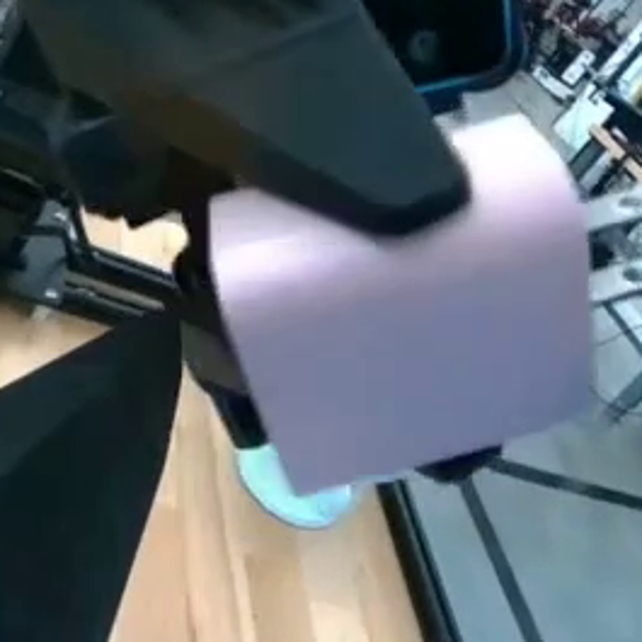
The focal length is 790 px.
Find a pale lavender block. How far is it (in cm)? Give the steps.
Location: (413, 342)
Opposite edges: (241, 353), (587, 256)
Size in pixels = √((587 − 241)² + (353 − 256)²) = 359 px
Actual size ≈ 4.0 cm
Distance from the camera = focal length × actual size / size in pixels = 790 × 4.0 / 359 = 8.8 cm
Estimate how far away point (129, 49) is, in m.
0.108
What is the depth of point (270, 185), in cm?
9.6
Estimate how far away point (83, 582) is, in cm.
7.8
